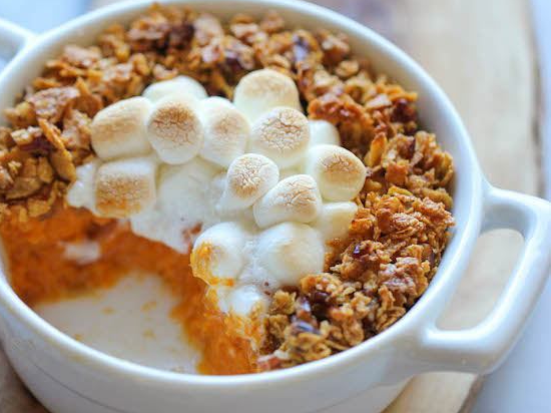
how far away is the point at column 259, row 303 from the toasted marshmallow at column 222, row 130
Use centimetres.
4.3 cm.

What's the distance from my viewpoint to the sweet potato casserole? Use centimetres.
25.3 cm.

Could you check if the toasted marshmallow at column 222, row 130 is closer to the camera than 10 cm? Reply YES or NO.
NO.

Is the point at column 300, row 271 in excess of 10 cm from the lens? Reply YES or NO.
YES.

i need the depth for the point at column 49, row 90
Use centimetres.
26.5 cm.

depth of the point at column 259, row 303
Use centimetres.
23.6 cm.

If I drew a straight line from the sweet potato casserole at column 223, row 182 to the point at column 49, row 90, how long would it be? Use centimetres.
4.9 cm.

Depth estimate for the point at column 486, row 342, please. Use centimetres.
21.6 cm.

